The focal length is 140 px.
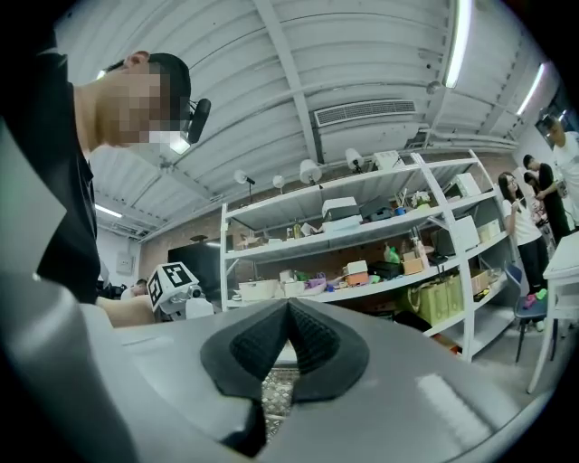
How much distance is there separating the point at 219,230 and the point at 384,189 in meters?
2.365

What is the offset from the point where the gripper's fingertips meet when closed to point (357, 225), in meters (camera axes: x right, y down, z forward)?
(0.475, -0.103, 0.782)

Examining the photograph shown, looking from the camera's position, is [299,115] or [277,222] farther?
[277,222]

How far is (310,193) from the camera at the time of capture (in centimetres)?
112.2

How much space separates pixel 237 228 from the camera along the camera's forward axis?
6.670ft

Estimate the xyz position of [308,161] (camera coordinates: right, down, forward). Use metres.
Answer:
(0.174, -0.689, 1.227)

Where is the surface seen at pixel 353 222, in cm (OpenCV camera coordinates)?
(42.7, -7.4, 87.5)

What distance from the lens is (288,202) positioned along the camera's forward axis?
47.55 inches

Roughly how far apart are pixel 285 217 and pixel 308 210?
28.4cm

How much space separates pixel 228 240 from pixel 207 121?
1409 mm

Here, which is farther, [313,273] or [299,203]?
[313,273]

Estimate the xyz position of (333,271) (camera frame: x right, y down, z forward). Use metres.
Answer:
(0.476, 0.426, 1.435)

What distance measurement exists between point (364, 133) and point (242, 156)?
1.623 m

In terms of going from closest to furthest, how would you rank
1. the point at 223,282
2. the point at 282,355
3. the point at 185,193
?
1. the point at 282,355
2. the point at 223,282
3. the point at 185,193

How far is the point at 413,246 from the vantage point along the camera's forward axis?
1212mm

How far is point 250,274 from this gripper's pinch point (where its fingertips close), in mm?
1762

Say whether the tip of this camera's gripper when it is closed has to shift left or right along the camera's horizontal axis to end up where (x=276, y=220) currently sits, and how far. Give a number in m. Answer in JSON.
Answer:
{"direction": "left", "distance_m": 0.152}

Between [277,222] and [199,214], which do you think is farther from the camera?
[199,214]

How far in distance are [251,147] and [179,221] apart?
2190 mm

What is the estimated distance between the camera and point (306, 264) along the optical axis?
5.052 ft

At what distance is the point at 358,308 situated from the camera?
124.5 centimetres

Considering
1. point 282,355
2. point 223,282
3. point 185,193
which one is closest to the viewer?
point 282,355

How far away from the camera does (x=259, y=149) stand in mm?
1721

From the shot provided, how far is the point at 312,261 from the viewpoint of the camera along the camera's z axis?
1.527 meters

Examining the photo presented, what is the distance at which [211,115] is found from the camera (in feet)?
3.660

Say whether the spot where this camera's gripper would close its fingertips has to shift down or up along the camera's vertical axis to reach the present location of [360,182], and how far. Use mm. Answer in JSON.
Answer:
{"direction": "up", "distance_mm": 472}

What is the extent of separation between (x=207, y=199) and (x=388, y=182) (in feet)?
8.763
